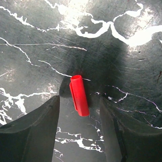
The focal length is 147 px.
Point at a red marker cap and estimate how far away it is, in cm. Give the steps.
Location: (78, 94)
Edges: (74, 75), (83, 116)
Apparent span = sqrt((83 - 74)**2 + (116 - 75)**2) = 42 px
True span ~ 4.3 cm
Depth = focal length * true span / apparent span = 147 * 4.3 / 42 = 15.1 cm
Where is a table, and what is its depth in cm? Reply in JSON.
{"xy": [143, 67], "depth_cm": 13.1}
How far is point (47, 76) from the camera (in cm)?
14.8
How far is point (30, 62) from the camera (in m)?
0.144
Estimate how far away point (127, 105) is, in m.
0.150
